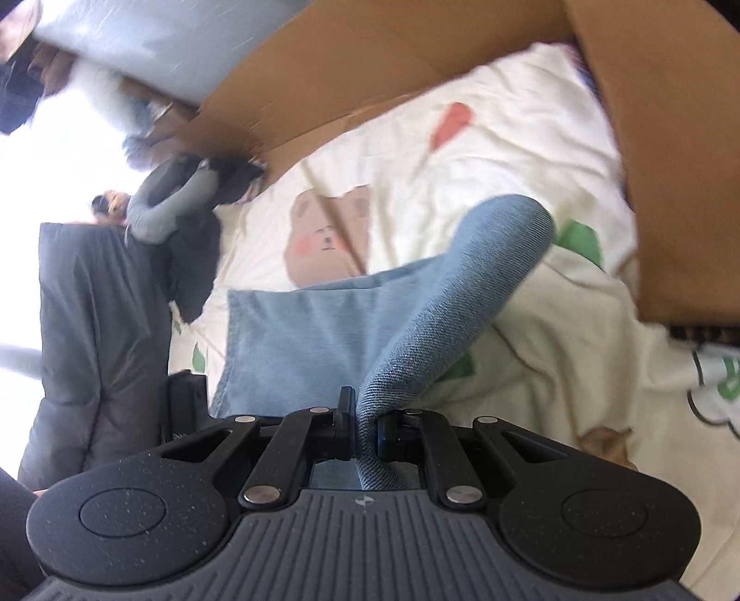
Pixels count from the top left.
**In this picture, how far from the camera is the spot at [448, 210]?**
34.2 cm

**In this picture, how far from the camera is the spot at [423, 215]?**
36.2 cm

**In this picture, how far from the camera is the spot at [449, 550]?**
4.3 cm

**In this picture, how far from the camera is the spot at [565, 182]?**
25.4 cm

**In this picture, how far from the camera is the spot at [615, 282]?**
20.1 cm

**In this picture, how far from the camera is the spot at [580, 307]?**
21.4 cm

